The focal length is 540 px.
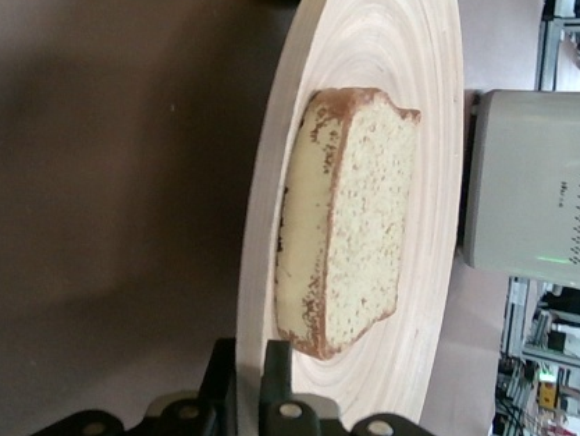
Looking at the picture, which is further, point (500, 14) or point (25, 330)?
point (500, 14)

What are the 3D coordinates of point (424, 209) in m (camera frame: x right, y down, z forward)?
(0.085, -0.006, 0.340)

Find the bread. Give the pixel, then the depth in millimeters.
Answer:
(352, 224), 185 millimeters

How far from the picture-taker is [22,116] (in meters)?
0.155

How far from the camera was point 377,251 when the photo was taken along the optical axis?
21.6 cm

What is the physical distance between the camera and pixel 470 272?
2.767 ft

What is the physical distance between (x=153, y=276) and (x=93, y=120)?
6.8 cm

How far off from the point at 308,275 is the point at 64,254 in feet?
0.263

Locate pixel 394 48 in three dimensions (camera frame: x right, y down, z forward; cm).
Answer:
(5.3, -8.6, 27.0)

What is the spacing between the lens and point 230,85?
240 mm

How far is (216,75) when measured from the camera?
0.758ft

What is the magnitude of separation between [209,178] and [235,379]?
11.2cm

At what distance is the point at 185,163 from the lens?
0.729 ft

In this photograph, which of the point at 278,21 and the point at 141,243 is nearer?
the point at 141,243

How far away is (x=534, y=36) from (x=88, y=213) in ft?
4.156

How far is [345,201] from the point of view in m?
0.176

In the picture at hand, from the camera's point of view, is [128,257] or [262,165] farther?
[128,257]

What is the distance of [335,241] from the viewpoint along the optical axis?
173mm

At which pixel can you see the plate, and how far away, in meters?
(420,14), 0.278 meters
